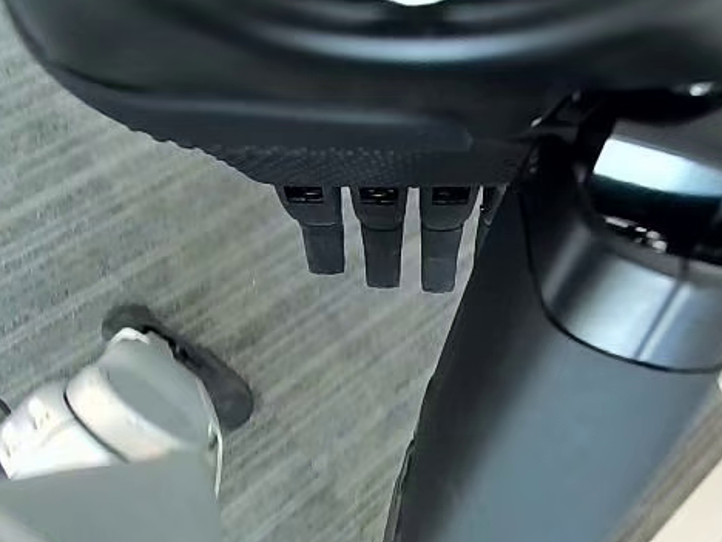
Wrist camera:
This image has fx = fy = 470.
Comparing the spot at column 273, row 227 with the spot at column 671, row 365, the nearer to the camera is the spot at column 671, row 365.
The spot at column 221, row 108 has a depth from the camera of 2.5 inches.
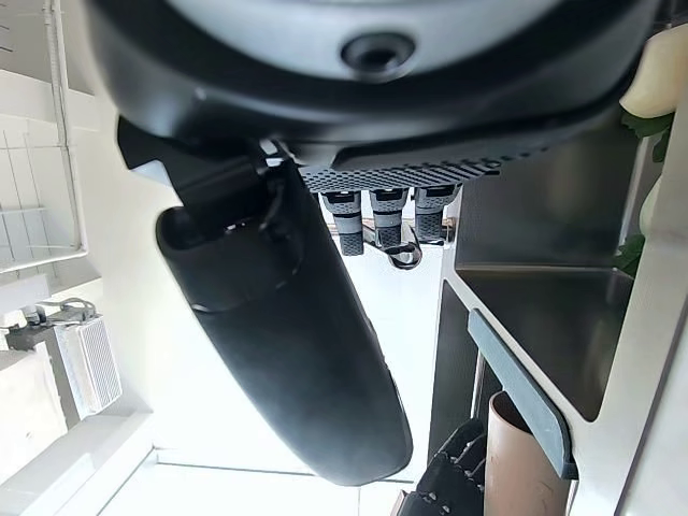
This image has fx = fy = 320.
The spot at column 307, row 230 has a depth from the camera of 2.6 inches.
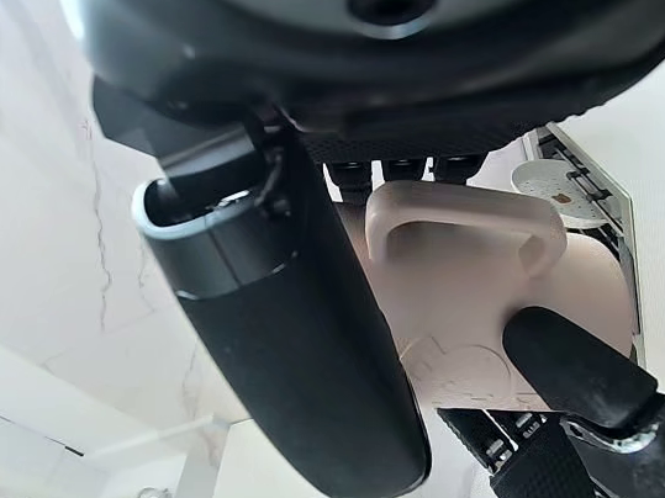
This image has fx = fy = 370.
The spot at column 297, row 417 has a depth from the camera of 3.1 inches.
